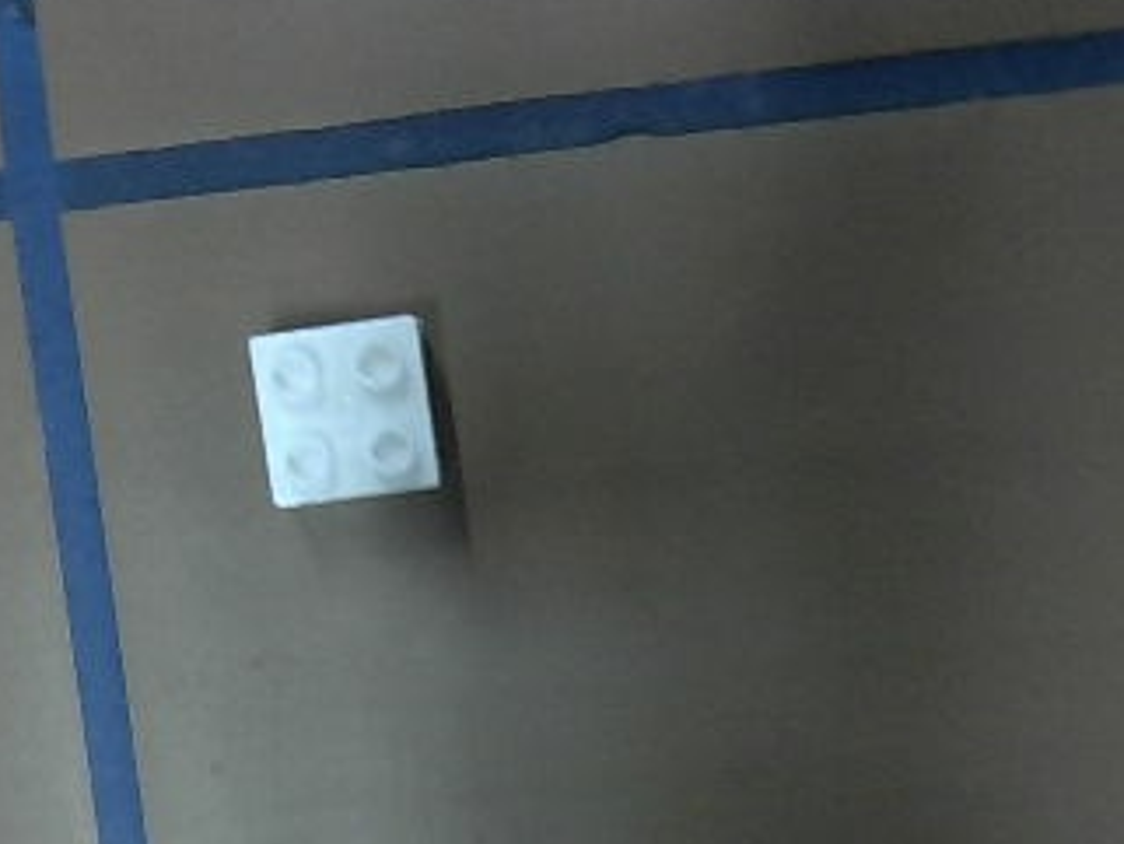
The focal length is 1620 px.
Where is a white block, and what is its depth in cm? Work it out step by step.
Location: (348, 425)
Opposite edges: (260, 425), (429, 399)
Size in the image = √((429 - 260)² + (425 - 399)²) = 171 px
Real size ≈ 3.3 cm
Depth = focal length × real size / size in the image = 1620 × 3.3 / 171 = 31.3 cm
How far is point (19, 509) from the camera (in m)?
0.338
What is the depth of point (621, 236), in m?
0.323
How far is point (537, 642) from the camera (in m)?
0.334
